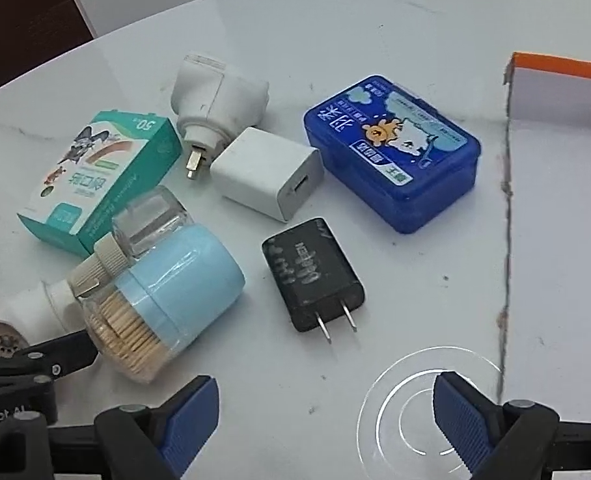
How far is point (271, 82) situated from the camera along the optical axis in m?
0.352

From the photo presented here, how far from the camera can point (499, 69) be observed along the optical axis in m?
0.313

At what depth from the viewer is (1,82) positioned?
2019mm

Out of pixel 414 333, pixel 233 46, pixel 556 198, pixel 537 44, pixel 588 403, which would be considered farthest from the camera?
pixel 233 46

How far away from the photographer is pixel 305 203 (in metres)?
0.273

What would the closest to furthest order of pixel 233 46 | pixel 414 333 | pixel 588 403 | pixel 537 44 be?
pixel 588 403 → pixel 414 333 → pixel 537 44 → pixel 233 46

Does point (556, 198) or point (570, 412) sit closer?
point (570, 412)

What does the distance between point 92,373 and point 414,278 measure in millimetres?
174

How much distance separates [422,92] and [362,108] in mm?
74

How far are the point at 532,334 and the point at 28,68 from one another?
8.059ft

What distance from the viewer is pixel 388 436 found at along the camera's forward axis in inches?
7.42

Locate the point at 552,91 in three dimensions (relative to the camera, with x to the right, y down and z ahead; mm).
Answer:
(151, -91, 251)

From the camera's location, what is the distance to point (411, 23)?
36.8 centimetres

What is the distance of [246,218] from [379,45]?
0.611 feet

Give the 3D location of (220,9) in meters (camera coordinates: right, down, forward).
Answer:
(-0.078, -0.234, 0.452)

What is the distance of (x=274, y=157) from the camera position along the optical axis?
10.34 inches

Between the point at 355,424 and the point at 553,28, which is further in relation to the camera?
the point at 553,28

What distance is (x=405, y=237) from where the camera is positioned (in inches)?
9.65

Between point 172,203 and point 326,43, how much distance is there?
0.199 meters

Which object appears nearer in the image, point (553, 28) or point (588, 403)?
point (588, 403)

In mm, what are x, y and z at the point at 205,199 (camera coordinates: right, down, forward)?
(-55, -25, 291)

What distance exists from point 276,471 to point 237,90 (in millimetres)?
214

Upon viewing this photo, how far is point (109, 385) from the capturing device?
23.0 centimetres
